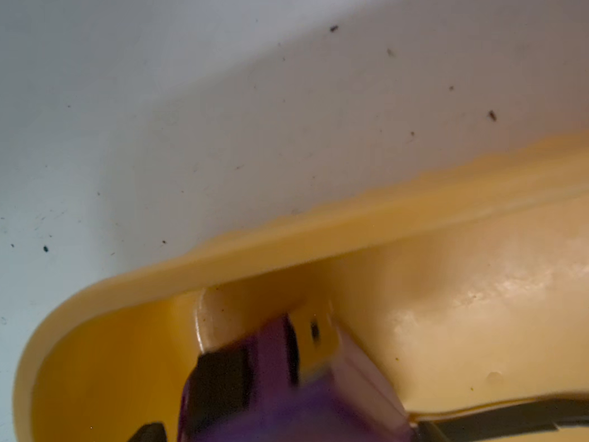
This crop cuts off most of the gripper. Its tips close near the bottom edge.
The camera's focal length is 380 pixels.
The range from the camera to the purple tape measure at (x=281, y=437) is 9.8 cm.
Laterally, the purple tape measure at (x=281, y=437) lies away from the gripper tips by 0.2 cm to the left.
